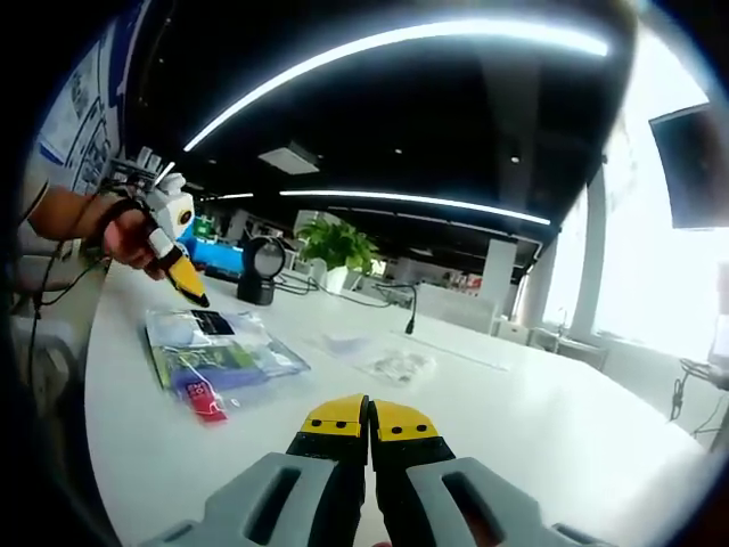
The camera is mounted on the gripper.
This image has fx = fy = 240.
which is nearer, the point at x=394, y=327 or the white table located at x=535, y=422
the white table located at x=535, y=422
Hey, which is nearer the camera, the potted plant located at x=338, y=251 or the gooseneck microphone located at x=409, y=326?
the gooseneck microphone
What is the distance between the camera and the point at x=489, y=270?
4927 mm
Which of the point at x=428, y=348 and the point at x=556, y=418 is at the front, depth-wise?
the point at x=556, y=418
